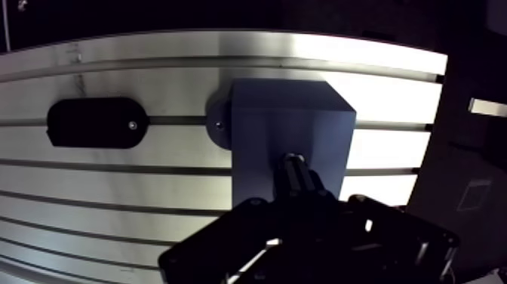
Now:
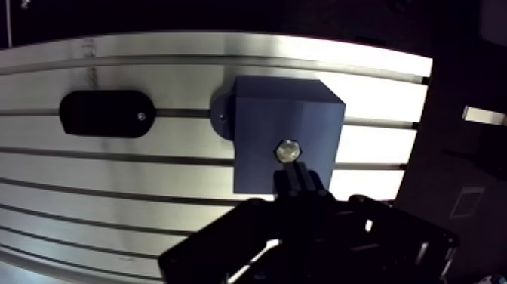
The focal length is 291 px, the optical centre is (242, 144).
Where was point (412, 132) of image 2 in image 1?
[425, 134]
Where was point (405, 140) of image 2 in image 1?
[418, 143]
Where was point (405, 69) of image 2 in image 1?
[420, 67]
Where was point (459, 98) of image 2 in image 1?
[465, 90]
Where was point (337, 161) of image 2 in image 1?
[348, 168]
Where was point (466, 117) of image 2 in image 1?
[472, 109]
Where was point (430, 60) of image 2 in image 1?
[445, 56]
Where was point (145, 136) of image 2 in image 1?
[138, 146]
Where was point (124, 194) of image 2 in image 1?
[120, 206]
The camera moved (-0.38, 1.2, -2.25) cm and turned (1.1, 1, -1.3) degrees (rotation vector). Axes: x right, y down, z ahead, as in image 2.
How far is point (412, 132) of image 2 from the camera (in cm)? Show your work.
Same point in image 1: (425, 134)
Lens distortion: too large to triangulate
Depth by eye ≈ 27.1 cm
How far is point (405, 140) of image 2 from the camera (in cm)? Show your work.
Same point in image 1: (418, 143)
Lens distortion: too large to triangulate
Depth by eye ≈ 27.5 cm
